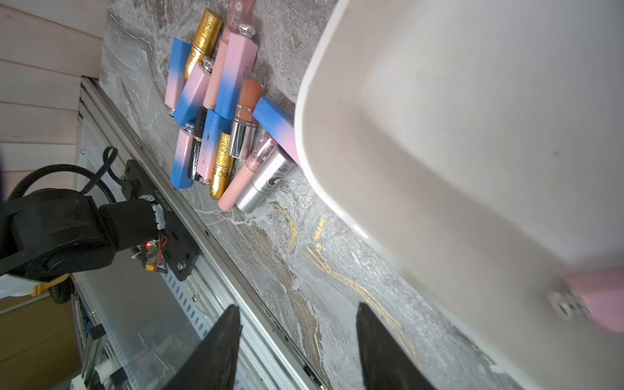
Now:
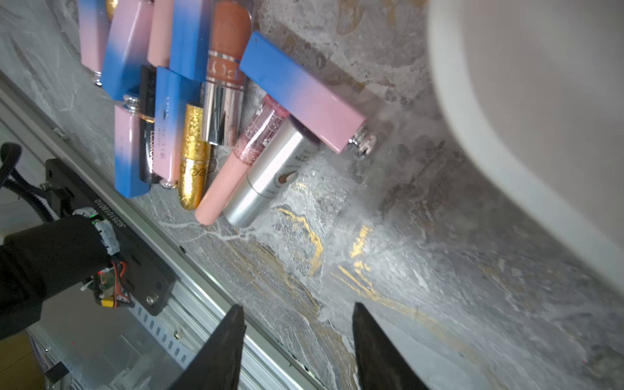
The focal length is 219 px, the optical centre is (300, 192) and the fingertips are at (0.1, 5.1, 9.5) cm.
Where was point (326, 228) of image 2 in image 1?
[299, 219]
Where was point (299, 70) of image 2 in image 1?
[283, 119]
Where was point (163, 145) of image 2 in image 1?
[204, 156]
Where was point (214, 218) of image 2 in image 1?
[230, 207]
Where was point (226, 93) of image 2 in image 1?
[245, 127]
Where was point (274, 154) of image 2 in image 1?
[267, 166]
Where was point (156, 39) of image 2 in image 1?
[209, 93]
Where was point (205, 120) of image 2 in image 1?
[231, 142]
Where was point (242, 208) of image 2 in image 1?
[247, 199]
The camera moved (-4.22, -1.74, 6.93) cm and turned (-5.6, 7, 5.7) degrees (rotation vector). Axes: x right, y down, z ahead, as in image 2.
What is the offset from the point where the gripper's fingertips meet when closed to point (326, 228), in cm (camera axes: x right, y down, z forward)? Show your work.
Same point in image 1: (299, 219)
Lens distortion: small
With the camera's turn undone = (299, 219) rotated by (5.6, -7, -5.7) degrees = (274, 199)
Parallax in x = 274 - 326 = -52 px
Pixels from centre = 274 - 300 = -26 px
Depth = (focal length × move right - pixels from centre × move ahead) / parallax = (219 × (-4.22) - (-26) × 6.93) / (-52) = (-924.18 - (-180.18)) / (-52) = -744 / (-52) = 14.3 cm
Right of the camera ≈ 1.7 cm
Down from the camera ≈ 2.2 cm
Offset = (right, down, depth) - fingertips = (1.7, 2.2, 14.3) - (0.1, 5.1, 9.5) = (1.6, -2.9, 4.8) cm
Between the fingers? no
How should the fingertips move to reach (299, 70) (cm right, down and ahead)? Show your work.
Same point in image 1: (283, 119)
Lens distortion: small
With the camera's turn undone = (283, 119) rotated by (5.6, -7, -5.7) degrees = (246, 96)
Parallax in x = 246 - 299 = -53 px
Pixels from centre = 246 - 300 = -54 px
Depth = (focal length × move right - pixels from centre × move ahead) / parallax = (219 × (-4.22) - (-54) × 6.93) / (-53) = (-924.18 - (-374.22)) / (-53) = -549.96 / (-53) = 10.4 cm
Right of the camera ≈ -0.1 cm
Down from the camera ≈ -5.4 cm
Offset = (right, down, depth) - fingertips = (-0.1, -5.4, 10.4) - (0.1, 5.1, 9.5) = (-0.2, -10.5, 0.9) cm
Between the fingers? no
